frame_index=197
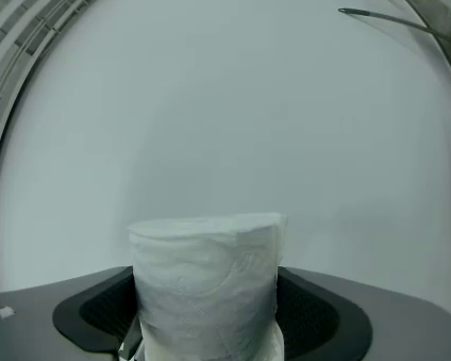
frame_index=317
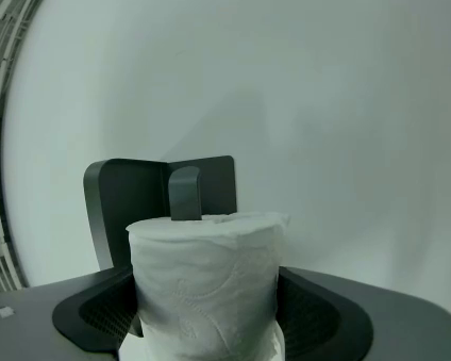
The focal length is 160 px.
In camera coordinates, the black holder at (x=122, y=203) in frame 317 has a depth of 10.7 cm.
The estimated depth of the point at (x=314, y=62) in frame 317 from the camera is 13.3 cm.
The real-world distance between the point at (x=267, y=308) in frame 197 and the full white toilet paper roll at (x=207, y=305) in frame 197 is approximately 4.2 cm.
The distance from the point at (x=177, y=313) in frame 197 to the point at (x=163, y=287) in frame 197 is 1.8 cm.
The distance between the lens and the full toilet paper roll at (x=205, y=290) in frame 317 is 5.6 cm.
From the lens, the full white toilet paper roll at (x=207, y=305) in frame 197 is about 7.2 cm away.
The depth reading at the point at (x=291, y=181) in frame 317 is 15.1 cm.
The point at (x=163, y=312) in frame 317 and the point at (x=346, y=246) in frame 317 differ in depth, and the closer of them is the point at (x=163, y=312) in frame 317.
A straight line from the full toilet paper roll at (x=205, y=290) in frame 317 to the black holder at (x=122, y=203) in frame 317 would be 9.2 cm long.
